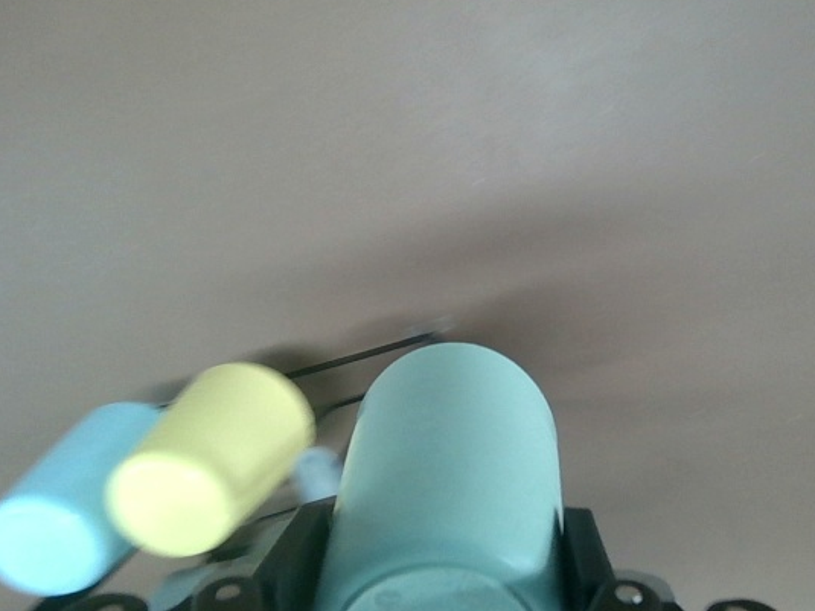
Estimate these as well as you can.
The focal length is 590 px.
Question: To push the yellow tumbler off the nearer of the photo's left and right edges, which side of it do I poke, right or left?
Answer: Right

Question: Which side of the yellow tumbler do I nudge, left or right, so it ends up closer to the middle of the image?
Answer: Left

